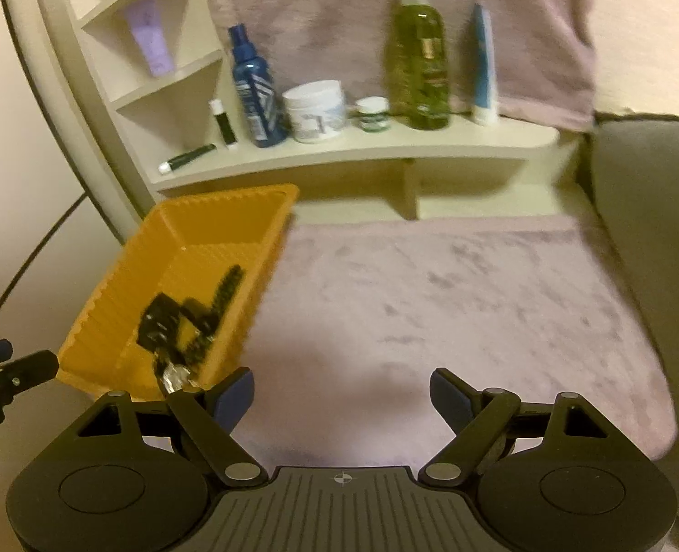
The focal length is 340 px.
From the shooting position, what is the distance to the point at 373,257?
34.2 cm

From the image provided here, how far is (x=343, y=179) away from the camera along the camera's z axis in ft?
1.450

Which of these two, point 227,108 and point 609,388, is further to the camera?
point 227,108

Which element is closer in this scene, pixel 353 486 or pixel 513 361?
pixel 353 486

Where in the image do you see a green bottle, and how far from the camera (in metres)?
[421, 62], 0.269 metres

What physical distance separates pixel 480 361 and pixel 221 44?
1.427ft

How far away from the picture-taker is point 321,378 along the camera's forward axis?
0.263 meters

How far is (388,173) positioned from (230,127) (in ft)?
0.680

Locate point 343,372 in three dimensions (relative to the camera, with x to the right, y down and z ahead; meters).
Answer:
(0.003, 0.076, 0.263)

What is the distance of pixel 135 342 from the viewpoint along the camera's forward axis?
13.03 inches

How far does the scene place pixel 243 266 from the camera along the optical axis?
1.224ft

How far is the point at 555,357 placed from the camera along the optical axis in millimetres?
231

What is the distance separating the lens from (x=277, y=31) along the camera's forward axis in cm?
29.9

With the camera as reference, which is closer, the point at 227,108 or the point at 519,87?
the point at 519,87

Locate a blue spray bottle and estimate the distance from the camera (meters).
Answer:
(254, 89), 0.317 meters

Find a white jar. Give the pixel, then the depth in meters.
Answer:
(316, 110), 0.318 meters

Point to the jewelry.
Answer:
(159, 322)

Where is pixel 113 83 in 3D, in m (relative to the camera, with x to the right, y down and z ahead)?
(-0.274, -0.237, 0.299)

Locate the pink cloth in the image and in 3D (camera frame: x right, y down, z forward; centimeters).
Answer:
(458, 304), at (10.3, 2.4, 28.5)

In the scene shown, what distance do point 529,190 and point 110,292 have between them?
20.37 inches

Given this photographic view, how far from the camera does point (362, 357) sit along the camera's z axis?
0.882 ft

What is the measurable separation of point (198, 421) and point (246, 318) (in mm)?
234

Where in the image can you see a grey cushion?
(654, 231)
